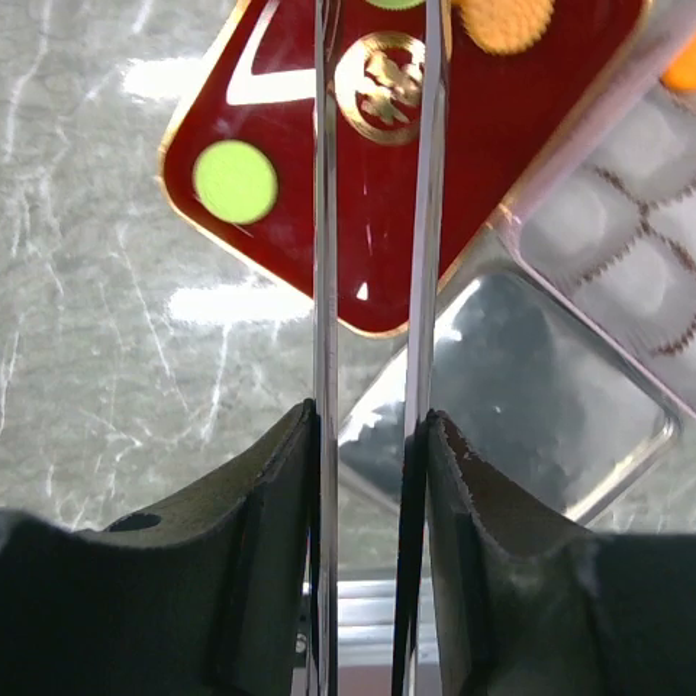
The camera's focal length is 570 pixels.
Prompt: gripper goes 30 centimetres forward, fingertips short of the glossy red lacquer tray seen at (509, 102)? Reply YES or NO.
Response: NO.

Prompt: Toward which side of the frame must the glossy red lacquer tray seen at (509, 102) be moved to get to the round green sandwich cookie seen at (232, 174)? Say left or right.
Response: Left.

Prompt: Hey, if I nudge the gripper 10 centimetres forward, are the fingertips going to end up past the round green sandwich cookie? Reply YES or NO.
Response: NO.

